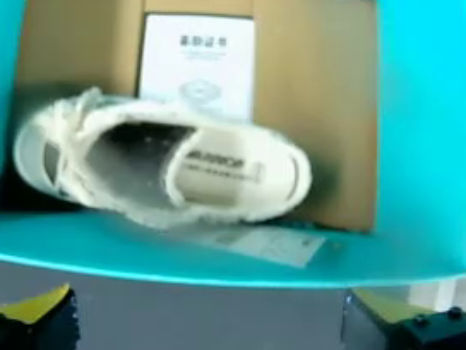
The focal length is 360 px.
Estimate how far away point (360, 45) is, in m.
0.34
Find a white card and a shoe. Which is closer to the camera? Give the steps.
White card: at (196, 57), depth ~ 34.5 cm
Shoe: at (199, 160), depth ~ 31.2 cm
Compare the depths: 31.2 < 34.5
Closer: shoe
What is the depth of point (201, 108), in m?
0.35
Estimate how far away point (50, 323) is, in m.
0.09
